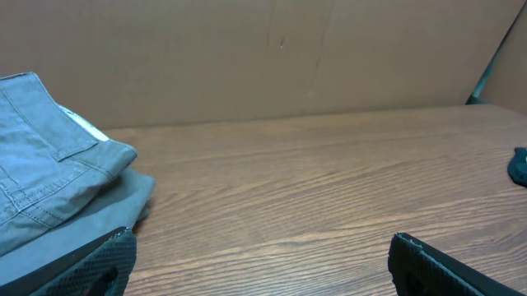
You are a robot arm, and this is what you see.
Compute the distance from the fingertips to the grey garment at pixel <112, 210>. It measures 0.253 m.
